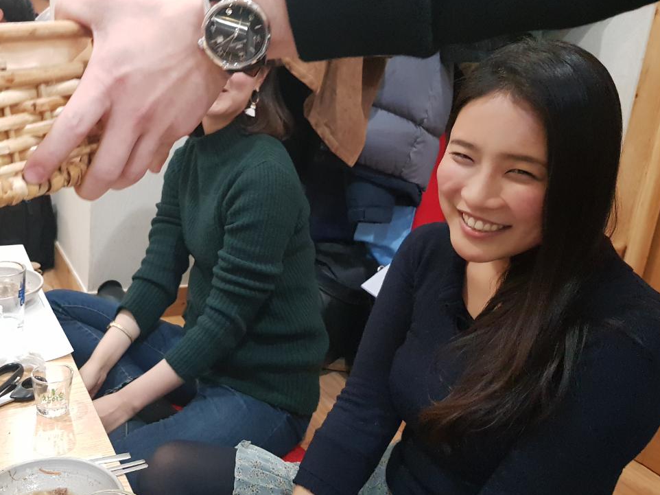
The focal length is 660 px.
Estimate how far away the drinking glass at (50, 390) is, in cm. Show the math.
Endpoints: (52, 362), (52, 418)
True size: about 7.3 cm
Size in pixels = 418 - 362 = 56 px
Depth = focal length * true size / size in pixels = 660 * 7.3 / 56 = 86.0 cm
